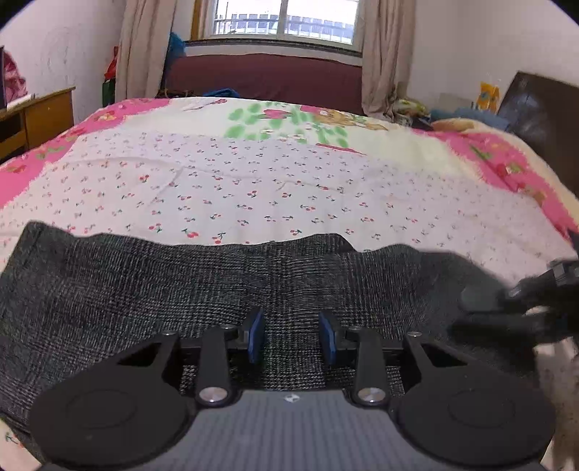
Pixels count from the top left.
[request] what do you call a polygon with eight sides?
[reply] a polygon with eight sides is called an octagon.
[request] Quick one: depth of the bed cover located at (253,174)? No need to be exact. Say it as you would aloud.
[reply] Forty centimetres.
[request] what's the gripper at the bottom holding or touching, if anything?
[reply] looks like nothing's held, it's just over the dark fabric
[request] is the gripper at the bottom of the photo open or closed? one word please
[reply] open
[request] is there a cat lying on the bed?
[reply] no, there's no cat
